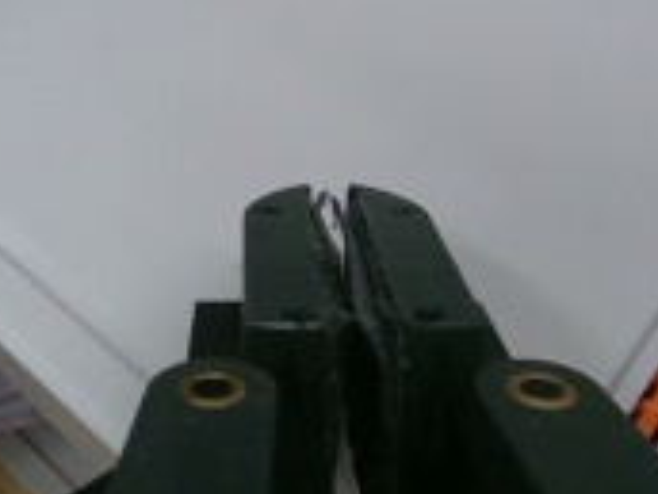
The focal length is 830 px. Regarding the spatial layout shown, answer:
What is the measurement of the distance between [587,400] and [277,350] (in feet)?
0.086

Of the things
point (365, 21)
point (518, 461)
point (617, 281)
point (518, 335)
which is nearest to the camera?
point (518, 461)

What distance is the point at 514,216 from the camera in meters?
0.125

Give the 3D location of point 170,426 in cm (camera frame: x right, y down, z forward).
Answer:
(-1.2, 1.4, 6.5)

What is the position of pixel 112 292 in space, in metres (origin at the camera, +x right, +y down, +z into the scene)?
(-0.030, 0.006, 0.114)

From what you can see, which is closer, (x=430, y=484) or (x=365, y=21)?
(x=430, y=484)

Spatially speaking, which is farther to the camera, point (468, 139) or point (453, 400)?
point (468, 139)

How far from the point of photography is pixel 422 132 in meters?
0.134

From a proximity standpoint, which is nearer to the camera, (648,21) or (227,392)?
(227,392)

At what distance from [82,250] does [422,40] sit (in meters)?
0.070

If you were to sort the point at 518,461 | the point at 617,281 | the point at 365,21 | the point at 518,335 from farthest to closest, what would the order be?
the point at 365,21 → the point at 617,281 → the point at 518,335 → the point at 518,461

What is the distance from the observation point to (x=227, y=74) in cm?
14.1

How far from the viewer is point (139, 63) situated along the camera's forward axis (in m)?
0.142

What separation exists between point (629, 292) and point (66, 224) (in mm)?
80

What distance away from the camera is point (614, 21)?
15.0 centimetres

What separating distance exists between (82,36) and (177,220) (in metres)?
0.047

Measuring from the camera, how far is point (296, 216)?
0.304ft

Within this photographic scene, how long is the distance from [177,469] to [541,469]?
26mm

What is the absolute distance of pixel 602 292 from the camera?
117 millimetres

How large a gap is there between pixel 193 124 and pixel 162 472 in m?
0.083

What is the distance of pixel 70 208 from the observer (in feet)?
0.401

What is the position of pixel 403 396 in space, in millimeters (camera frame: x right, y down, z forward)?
(6, 13, 76)

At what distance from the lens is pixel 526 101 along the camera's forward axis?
0.139 meters
